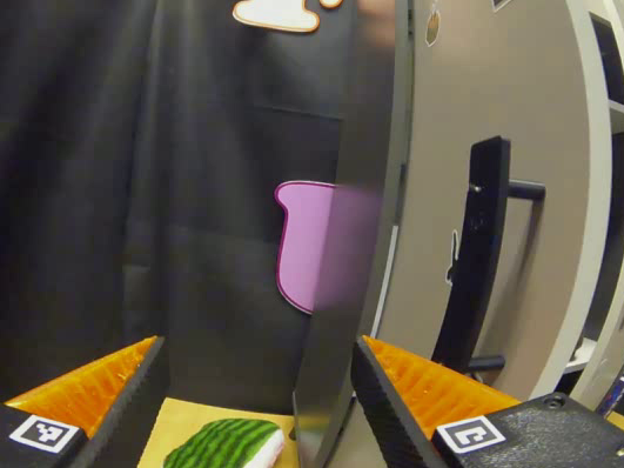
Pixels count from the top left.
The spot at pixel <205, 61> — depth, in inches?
24.7 in
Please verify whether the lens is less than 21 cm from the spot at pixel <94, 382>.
Yes
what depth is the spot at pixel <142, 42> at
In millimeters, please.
537 mm
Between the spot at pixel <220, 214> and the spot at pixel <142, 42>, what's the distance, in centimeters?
39.3 cm
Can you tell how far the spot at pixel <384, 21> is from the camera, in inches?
15.4 in
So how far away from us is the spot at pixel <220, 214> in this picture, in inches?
26.9 in
